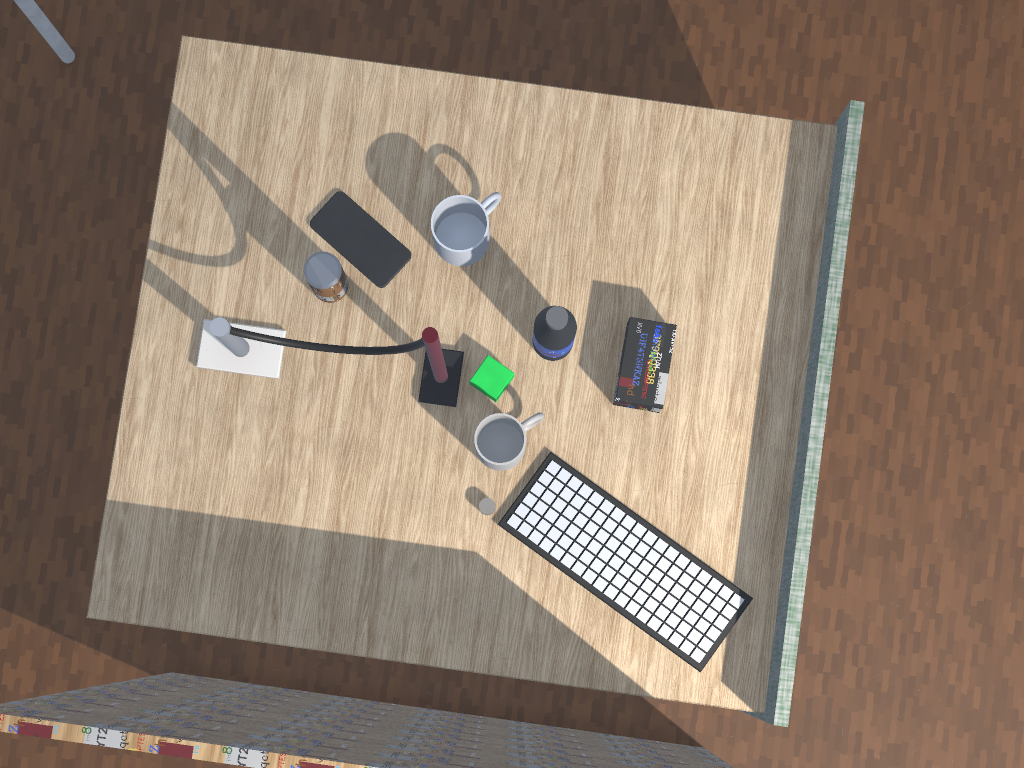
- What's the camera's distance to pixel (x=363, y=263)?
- 290 cm.
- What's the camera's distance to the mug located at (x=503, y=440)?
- 288 cm.
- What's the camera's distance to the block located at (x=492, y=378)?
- 285 cm.
